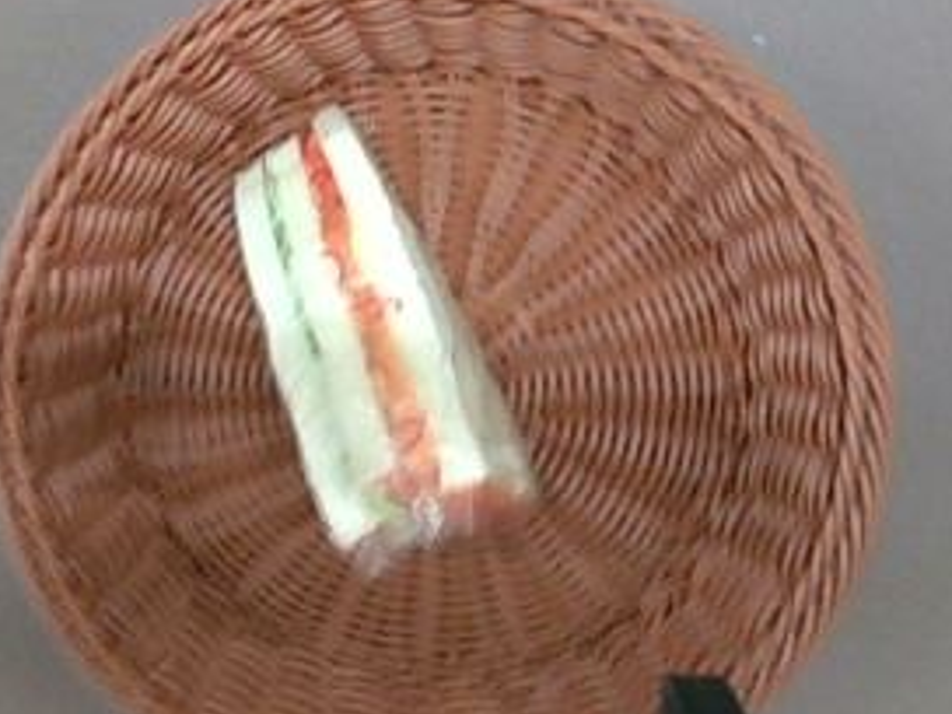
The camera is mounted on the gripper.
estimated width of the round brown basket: 290 millimeters
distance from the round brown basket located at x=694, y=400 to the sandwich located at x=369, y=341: 145 millimeters
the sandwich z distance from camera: 389 millimeters
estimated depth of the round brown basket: 475 millimeters
